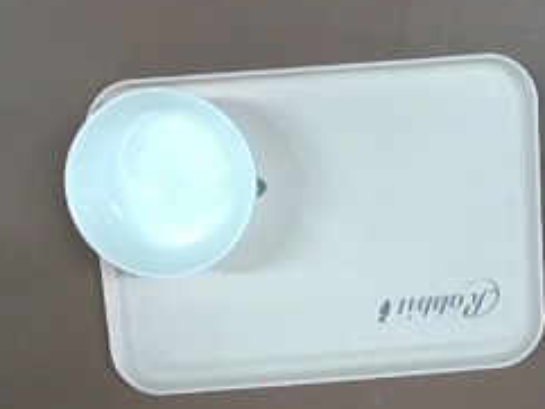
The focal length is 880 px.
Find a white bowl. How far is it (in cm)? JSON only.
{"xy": [159, 179], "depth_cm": 58.4}
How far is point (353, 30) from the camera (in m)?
0.590
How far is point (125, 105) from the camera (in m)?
0.555
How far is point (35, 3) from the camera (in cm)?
58.2
